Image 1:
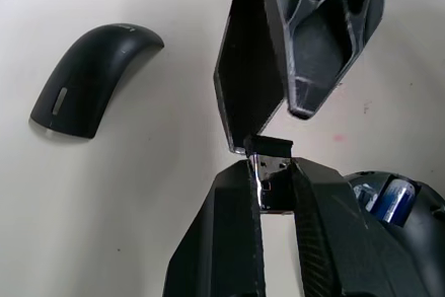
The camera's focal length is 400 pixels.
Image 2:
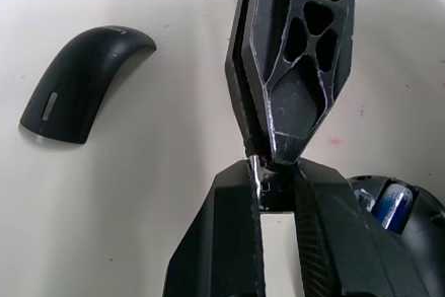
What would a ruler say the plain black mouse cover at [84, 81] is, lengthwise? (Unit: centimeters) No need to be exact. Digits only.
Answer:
10
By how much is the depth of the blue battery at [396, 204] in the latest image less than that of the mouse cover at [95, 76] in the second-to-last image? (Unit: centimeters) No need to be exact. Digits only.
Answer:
9
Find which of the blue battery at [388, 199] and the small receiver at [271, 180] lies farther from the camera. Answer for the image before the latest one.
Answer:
blue battery
